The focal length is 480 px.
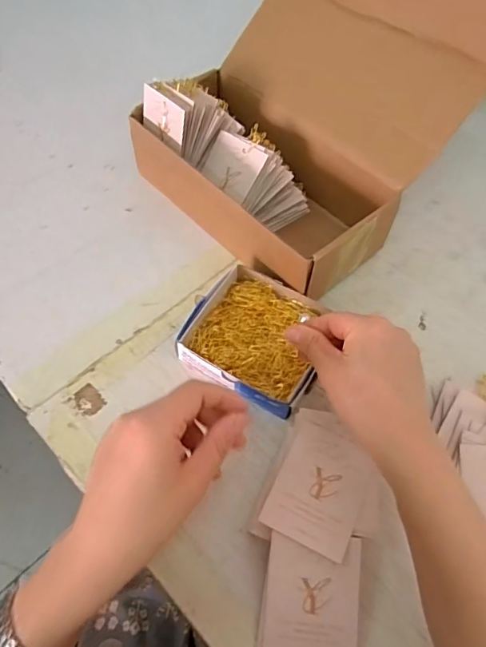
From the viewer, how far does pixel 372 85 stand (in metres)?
0.452

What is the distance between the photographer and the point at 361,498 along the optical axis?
335 mm

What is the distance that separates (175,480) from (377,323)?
0.521 ft

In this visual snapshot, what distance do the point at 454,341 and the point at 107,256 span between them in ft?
1.118

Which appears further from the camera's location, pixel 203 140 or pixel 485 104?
pixel 485 104

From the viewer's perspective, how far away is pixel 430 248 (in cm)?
50.1

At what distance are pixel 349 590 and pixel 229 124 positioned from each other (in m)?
0.420

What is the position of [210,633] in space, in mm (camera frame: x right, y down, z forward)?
(-21, 204, 317)

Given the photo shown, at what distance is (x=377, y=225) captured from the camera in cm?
42.7

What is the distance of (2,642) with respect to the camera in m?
0.257

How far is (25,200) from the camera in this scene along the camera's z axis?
1.654 feet

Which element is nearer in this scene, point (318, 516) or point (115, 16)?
point (318, 516)

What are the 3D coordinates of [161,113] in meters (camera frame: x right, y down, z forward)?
(-0.078, -0.200, 0.459)

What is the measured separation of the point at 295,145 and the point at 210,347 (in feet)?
0.771

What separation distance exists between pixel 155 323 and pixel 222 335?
66 millimetres

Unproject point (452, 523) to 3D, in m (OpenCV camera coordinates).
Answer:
(0.115, 0.110, 0.263)

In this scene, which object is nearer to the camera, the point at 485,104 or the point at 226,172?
the point at 226,172

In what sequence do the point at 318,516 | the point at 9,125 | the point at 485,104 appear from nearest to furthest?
the point at 318,516 < the point at 9,125 < the point at 485,104

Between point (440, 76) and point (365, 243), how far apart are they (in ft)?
0.524

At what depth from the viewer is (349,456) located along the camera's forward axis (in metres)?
0.347

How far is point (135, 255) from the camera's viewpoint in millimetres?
479

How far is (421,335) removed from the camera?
44.4cm

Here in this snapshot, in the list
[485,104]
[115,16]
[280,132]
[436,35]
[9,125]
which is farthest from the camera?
[115,16]
